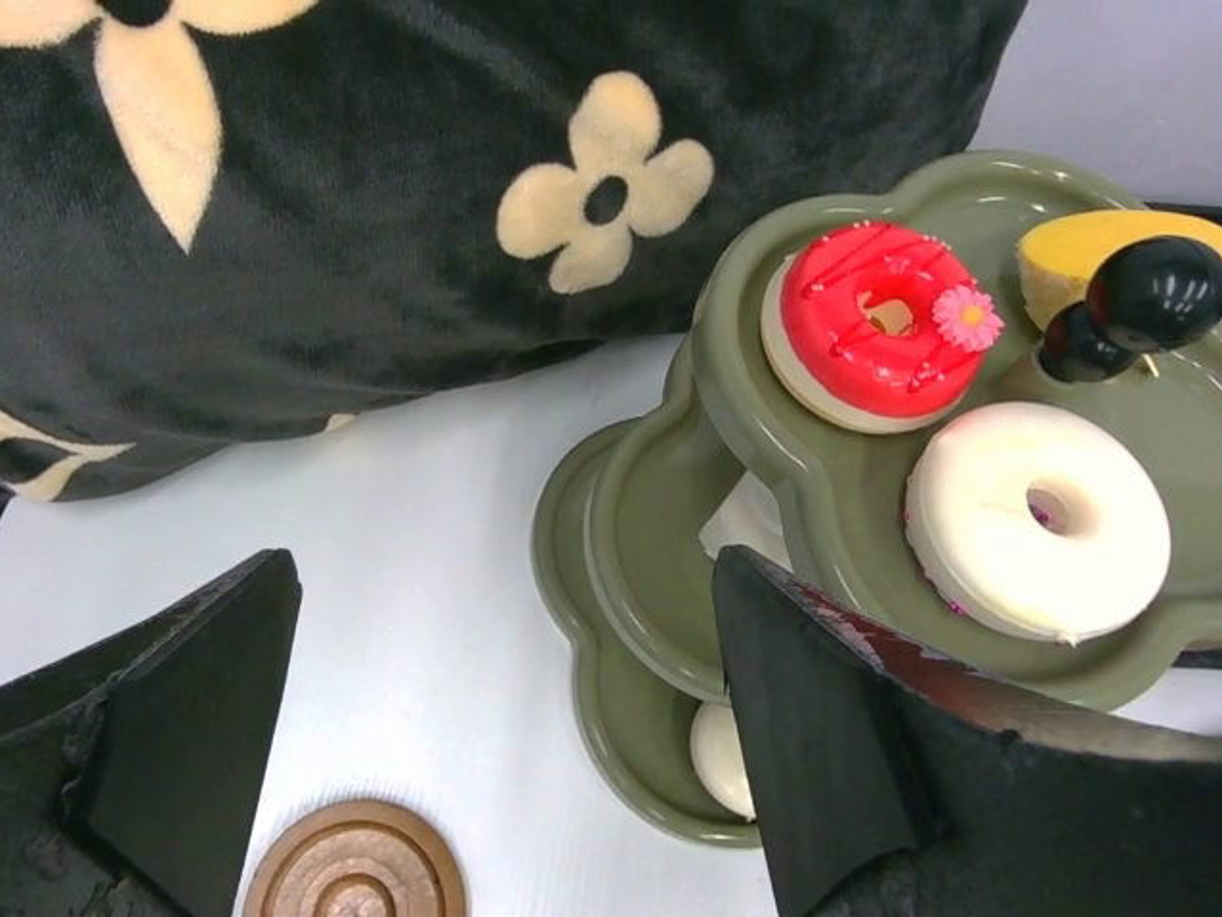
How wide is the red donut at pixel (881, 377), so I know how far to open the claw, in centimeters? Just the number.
6.6
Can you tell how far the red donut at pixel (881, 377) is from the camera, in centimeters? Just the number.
23.8
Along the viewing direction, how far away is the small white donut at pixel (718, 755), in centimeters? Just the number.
41.2
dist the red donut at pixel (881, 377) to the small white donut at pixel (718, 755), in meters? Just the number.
0.245
